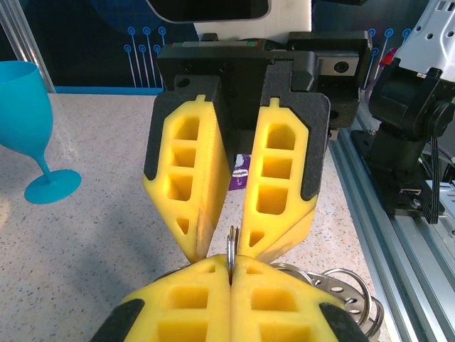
The camera is separated from the purple packet at column 240, row 170 by 40 centimetres.
Measured against the claw, the purple packet at column 240, row 170 lies right.
